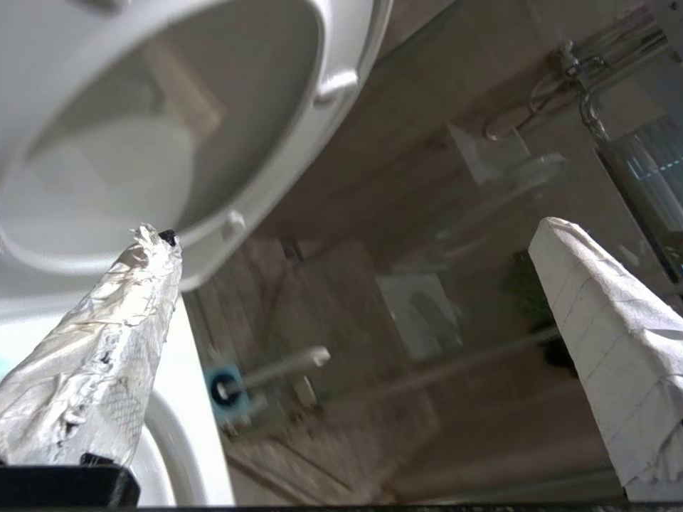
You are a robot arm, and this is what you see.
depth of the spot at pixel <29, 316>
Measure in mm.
449 millimeters
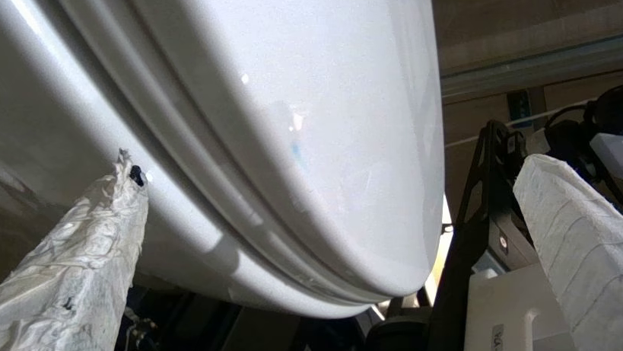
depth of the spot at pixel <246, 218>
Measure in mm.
161 millimeters
